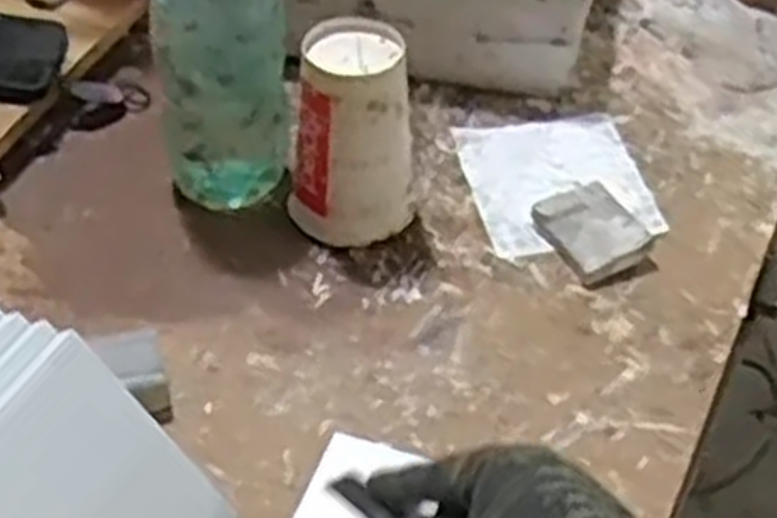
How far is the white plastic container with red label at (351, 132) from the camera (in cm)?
75.8
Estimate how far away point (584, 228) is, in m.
0.770
